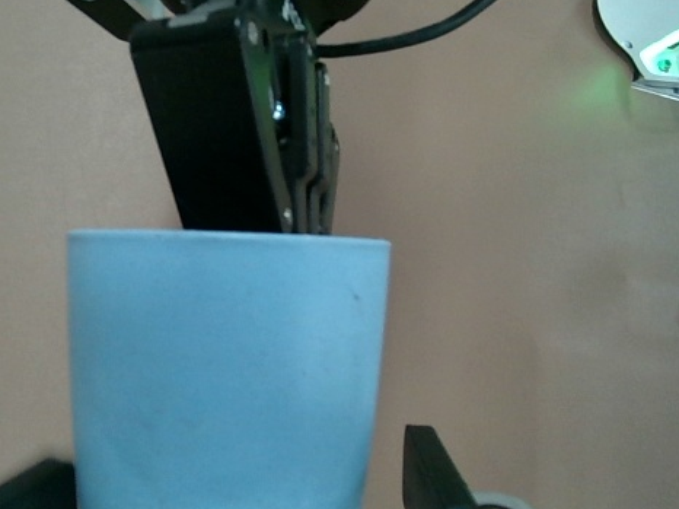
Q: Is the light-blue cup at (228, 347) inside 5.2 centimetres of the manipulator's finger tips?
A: no
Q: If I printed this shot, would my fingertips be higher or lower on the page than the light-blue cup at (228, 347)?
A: lower
